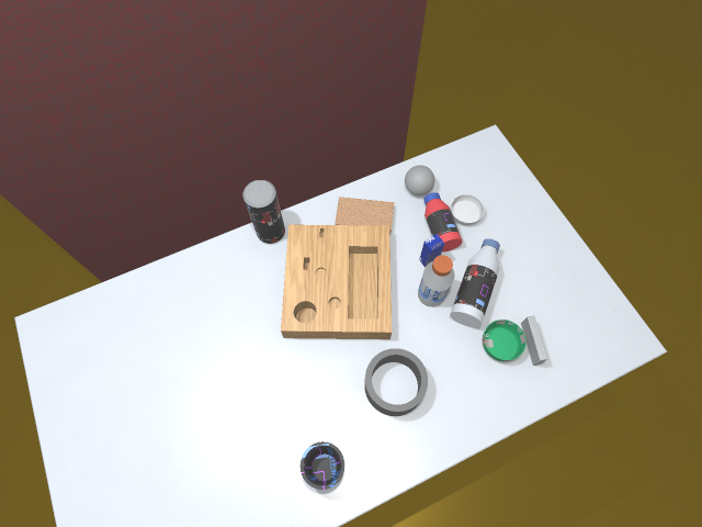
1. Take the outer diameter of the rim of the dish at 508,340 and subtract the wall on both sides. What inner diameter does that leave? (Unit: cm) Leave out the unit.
6.6
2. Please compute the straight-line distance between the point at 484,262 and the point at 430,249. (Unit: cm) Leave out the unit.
9.5
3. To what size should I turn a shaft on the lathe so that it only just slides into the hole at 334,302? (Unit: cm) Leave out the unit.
2.1
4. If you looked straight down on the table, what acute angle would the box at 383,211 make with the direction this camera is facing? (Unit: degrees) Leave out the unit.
83
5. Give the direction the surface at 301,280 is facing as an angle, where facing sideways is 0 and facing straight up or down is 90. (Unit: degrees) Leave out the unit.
90
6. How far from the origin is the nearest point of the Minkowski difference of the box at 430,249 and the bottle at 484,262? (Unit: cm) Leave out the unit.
4.9
